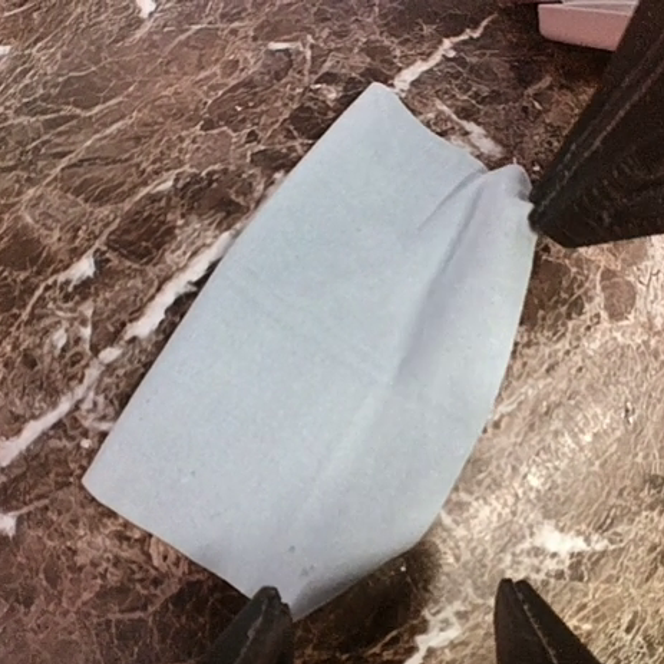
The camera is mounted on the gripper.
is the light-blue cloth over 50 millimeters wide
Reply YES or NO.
YES
